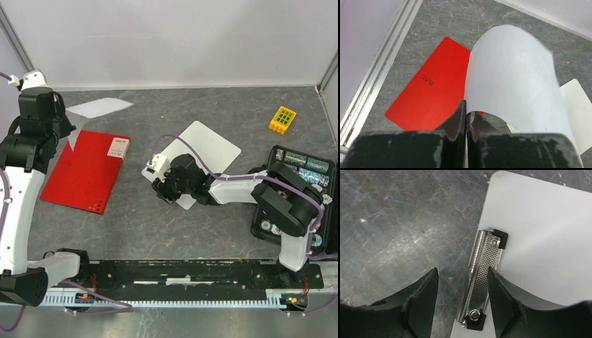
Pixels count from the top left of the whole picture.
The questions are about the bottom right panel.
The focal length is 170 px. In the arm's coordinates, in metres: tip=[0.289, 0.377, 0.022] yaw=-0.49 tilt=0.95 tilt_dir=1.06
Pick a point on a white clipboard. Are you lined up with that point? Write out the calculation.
White clipboard: pixel (562, 245)
Spot straight below the gripper: (462, 271)
Offset right in the picture: about 0.101 m
Offset up in the picture: about 0.025 m
Picture right, in the arm's axes = (cos(yaw), sin(yaw)) = (cos(-0.49), sin(-0.49)) = (0.882, -0.471)
Picture up, in the arm's axes = (-sin(yaw), cos(yaw)) = (0.471, 0.882)
Move = offset right * picture right + offset up * picture up = 0.101 * (0.882, -0.471) + 0.025 * (0.471, 0.882) = (0.101, -0.026) m
Target = tip + move = (0.289, 0.377) + (0.101, -0.026) = (0.390, 0.351) m
Distance to move = sqrt(0.101^2 + (-0.026)^2) = 0.104 m
Lined up (within 0.02 m)? 0.104 >= 0.02, so no
